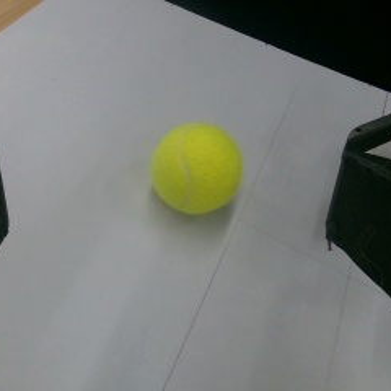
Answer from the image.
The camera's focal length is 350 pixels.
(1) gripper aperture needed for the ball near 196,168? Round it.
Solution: About 6 centimetres, judging by the image.
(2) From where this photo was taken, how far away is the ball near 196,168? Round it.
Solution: I'd estimate 23 centimetres.
